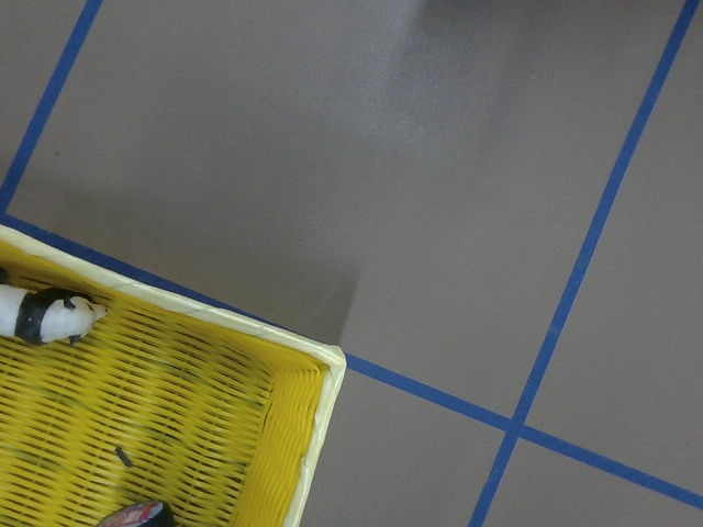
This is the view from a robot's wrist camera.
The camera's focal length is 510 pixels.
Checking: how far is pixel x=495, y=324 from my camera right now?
Along the camera's viewing axis, pixel x=495, y=324 is 0.377 m out.
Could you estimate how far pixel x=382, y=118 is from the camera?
Measured from the camera, pixel x=382, y=118 is 0.371 m away.
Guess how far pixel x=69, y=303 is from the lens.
The camera's distance to pixel x=69, y=303 comes out to 0.314 m.
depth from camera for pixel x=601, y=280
The distance between the lens and pixel x=601, y=280 is 0.384 m.
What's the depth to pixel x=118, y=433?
The range from the camera to pixel x=118, y=433 is 0.346 m.
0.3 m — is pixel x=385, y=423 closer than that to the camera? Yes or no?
no
